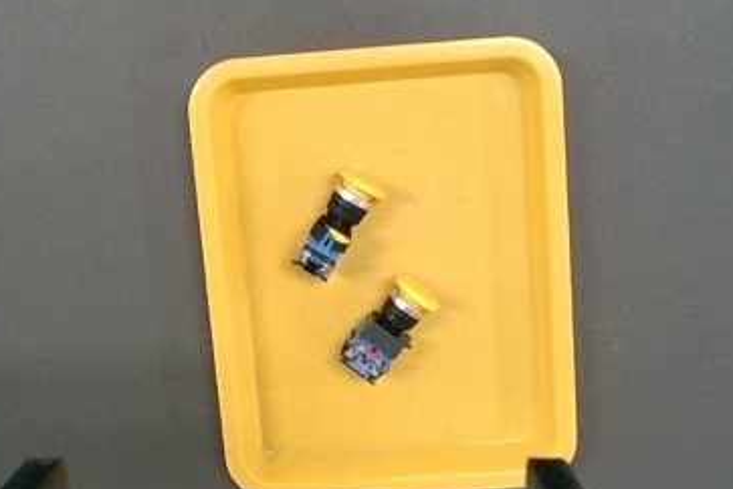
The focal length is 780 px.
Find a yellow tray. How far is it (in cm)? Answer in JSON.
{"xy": [455, 126], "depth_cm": 58.3}
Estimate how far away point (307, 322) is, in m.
0.610
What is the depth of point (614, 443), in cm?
61.3
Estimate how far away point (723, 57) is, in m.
0.570
